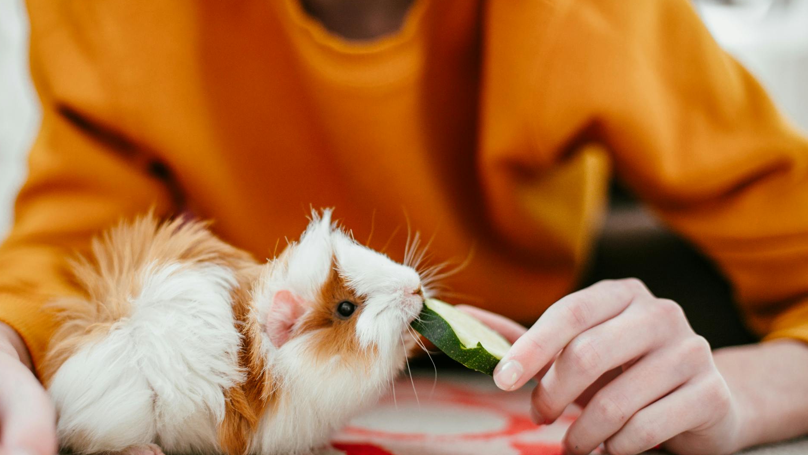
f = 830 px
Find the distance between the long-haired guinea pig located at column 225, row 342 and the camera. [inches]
17.3 in.
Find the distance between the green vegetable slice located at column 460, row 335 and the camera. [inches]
16.2 in.
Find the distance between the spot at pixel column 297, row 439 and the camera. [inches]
18.1 in.
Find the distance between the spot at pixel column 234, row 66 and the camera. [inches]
25.6 in.
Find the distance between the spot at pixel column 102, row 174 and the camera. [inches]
24.7 in.
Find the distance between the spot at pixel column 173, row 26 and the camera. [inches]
24.8 in.
